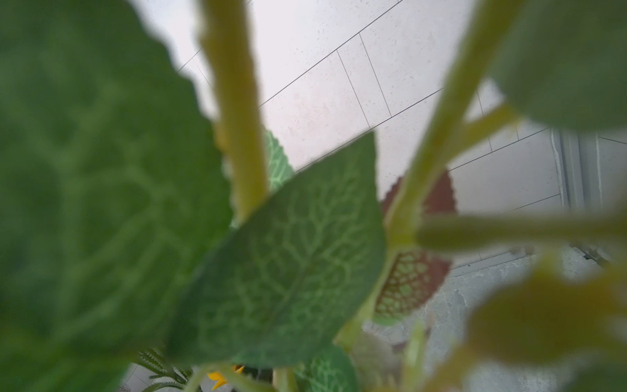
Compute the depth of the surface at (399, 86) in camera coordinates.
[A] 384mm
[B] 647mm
A
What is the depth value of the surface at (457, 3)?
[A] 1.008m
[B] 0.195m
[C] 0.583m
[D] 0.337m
D
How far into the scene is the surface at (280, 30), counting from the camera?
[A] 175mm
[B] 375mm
B
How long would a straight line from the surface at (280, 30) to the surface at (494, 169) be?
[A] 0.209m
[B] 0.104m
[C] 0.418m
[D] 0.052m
C
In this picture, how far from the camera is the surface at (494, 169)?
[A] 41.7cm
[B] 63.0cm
A
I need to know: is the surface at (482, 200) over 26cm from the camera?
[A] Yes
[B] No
A
